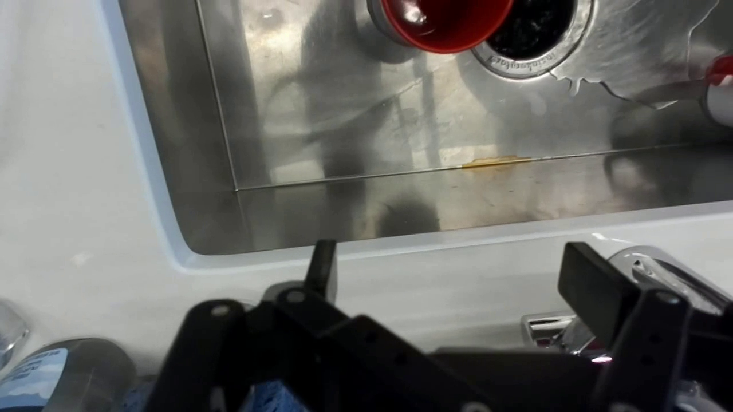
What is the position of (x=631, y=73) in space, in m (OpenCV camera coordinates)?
(0.255, -0.130, 0.409)

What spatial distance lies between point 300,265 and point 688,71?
424 millimetres

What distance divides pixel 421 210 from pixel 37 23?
245 mm

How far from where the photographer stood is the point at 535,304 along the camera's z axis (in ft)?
0.893

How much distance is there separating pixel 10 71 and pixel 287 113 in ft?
0.698

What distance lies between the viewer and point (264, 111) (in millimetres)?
387

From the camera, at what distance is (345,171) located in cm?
41.4

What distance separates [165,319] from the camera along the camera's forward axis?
0.253 metres

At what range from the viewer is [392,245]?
10.12 inches

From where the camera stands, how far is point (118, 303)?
9.74 inches

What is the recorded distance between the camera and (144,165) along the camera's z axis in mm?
223

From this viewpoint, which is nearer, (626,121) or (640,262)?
(640,262)

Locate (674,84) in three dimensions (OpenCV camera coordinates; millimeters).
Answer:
(301, -121, 416)

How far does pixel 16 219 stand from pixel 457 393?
25.7 cm

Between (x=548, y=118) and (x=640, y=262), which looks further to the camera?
(x=548, y=118)

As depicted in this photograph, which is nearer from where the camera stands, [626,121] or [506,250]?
[506,250]

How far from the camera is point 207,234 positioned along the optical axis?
0.282 m
